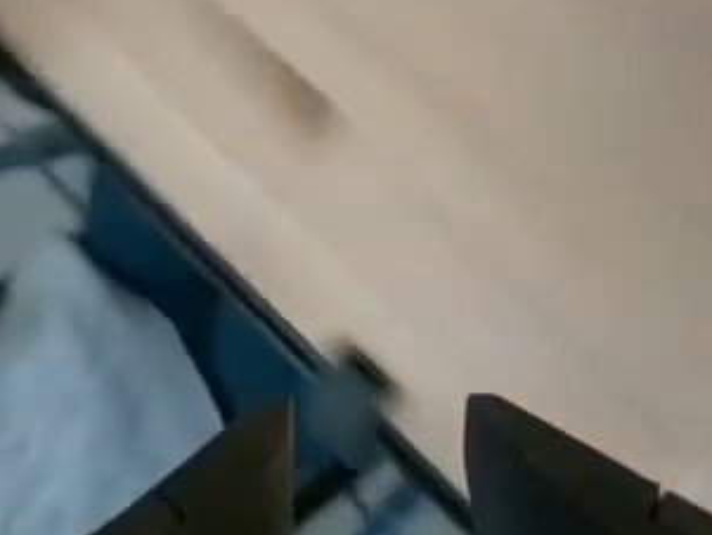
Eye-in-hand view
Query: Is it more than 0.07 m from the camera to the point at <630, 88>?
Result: yes
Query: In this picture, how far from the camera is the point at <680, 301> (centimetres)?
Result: Roughly 17 cm from the viewpoint.
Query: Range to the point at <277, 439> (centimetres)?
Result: It's about 9 cm away.
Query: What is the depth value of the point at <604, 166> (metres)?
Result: Roughly 0.17 m.
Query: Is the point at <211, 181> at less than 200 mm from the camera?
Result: no
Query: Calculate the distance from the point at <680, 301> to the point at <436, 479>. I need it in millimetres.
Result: Best guess: 127 mm.
